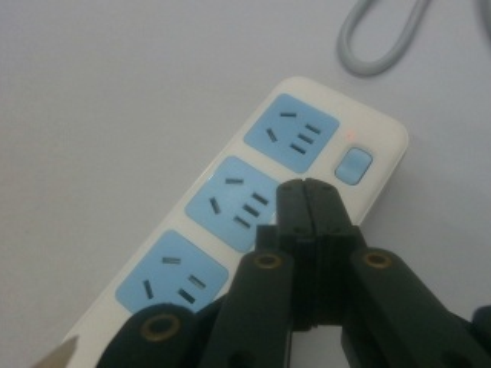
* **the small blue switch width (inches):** 0.4
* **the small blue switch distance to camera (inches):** 5.7
